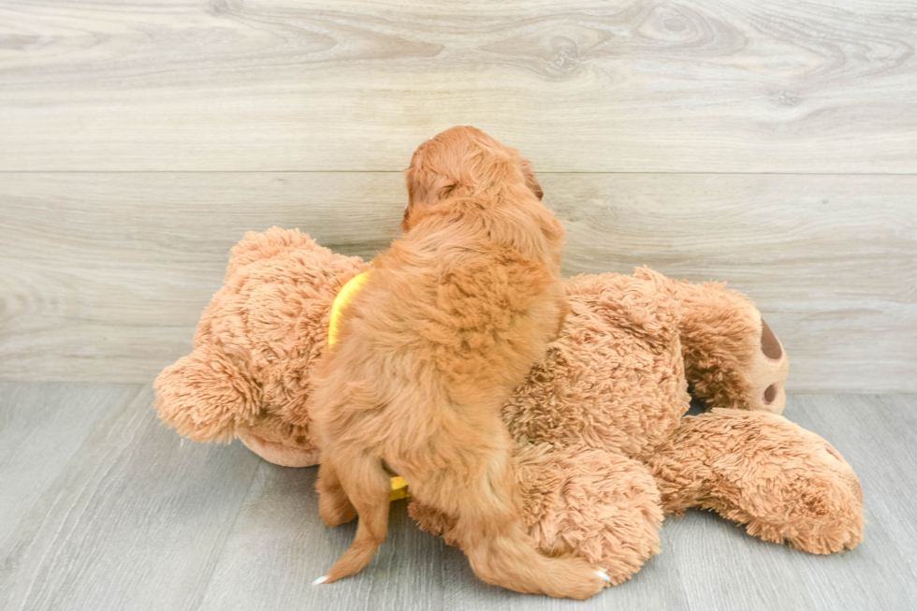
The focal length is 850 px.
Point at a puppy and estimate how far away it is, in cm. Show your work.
Position in the image: (448, 363)
Endpoints: (467, 127), (471, 565)
Apparent size = √((471 − 467)² + (565 − 127)²) = 438 px
True size ≈ 30.2 cm
Distance = focal length × true size / apparent size = 850 × 30.2 / 438 = 58.6 cm
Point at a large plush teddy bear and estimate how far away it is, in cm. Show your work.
Position in the image: (554, 414)
Endpoints: (195, 341), (851, 470)
Apparent size = √((851 − 195)² + (470 − 341)²) = 669 px
True size ≈ 53.0 cm
Distance = focal length × true size / apparent size = 850 × 53.0 / 669 = 67.3 cm
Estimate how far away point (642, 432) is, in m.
0.671
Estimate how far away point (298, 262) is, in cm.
70.1
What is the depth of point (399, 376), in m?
0.567
